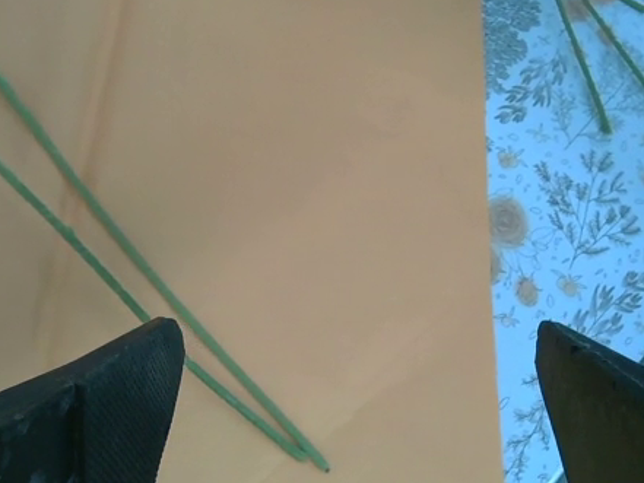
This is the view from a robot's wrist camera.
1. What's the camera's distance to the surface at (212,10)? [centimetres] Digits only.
41.5
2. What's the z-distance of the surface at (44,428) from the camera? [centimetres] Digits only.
8.7
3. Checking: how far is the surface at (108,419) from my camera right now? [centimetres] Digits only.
10.8
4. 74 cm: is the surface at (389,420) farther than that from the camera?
no
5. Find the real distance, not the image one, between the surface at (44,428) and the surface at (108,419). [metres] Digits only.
0.022
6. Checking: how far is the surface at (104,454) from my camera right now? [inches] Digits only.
4.2
